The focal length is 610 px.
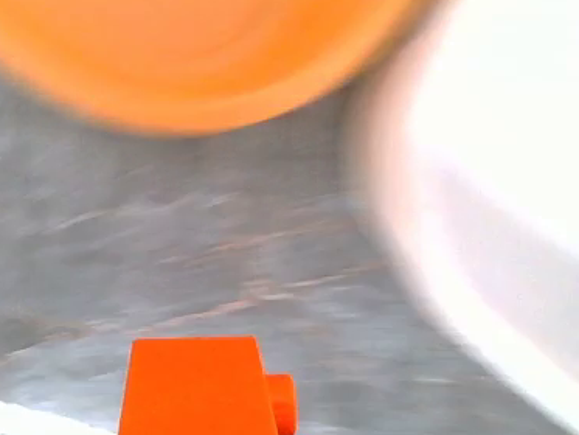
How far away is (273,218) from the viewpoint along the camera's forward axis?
0.616 ft

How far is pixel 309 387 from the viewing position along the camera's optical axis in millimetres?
197

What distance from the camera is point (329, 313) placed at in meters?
0.196

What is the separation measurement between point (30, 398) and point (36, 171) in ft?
0.231

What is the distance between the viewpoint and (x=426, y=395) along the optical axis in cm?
20.7

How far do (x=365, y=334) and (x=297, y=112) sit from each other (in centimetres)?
7.3

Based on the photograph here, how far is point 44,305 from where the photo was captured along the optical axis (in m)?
0.176

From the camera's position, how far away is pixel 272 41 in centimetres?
17.6

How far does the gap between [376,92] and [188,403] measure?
13.5cm

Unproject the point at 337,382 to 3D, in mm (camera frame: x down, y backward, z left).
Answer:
(54, -199, -16)

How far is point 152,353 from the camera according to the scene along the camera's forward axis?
0.088 meters

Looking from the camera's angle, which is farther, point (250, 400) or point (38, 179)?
point (38, 179)

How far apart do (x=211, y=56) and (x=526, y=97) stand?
9.6cm

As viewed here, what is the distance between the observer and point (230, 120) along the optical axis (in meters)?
0.116

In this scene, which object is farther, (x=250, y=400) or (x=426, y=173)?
(x=426, y=173)

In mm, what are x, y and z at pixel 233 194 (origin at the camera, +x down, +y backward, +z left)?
(-7, -184, 17)

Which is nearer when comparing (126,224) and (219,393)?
(219,393)
